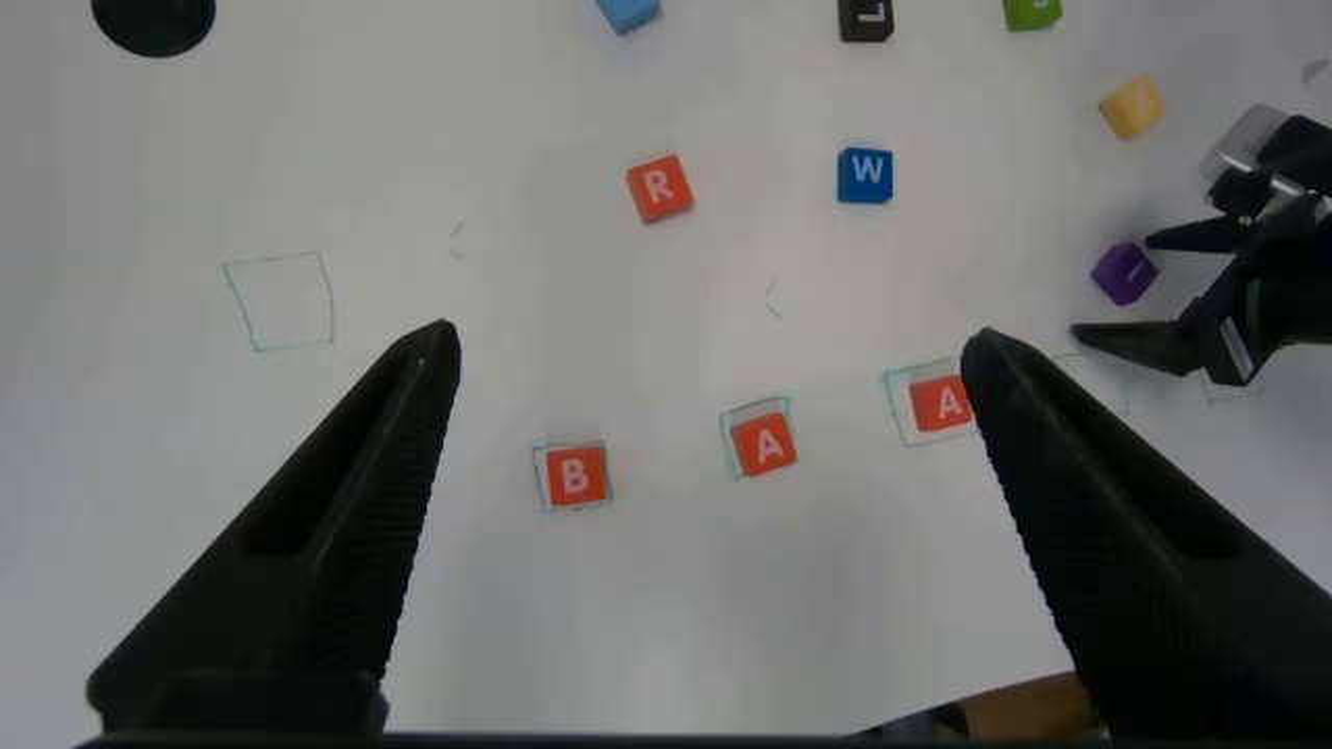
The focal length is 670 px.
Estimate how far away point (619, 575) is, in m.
0.38
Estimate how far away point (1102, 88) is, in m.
0.46
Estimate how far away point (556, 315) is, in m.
0.38
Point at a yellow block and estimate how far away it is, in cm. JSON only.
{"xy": [1131, 105], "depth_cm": 44.1}
